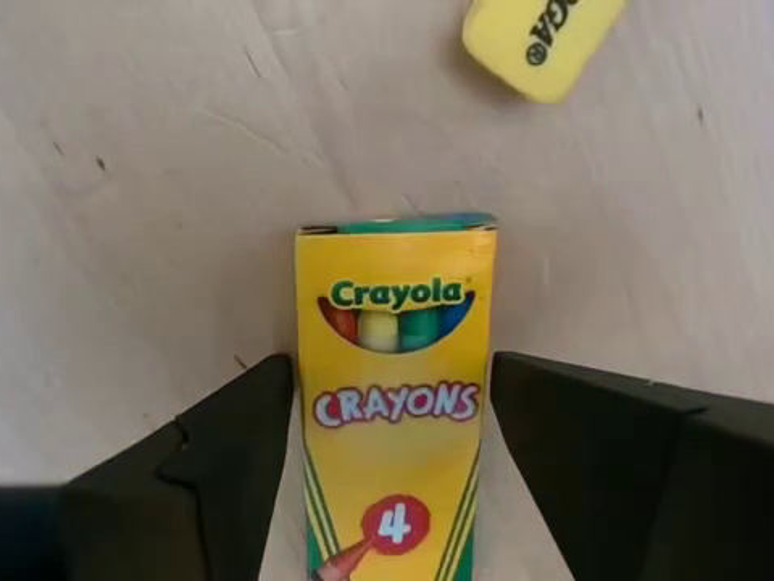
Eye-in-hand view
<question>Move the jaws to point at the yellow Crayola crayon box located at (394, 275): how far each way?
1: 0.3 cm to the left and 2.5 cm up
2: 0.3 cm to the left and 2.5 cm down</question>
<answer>1</answer>
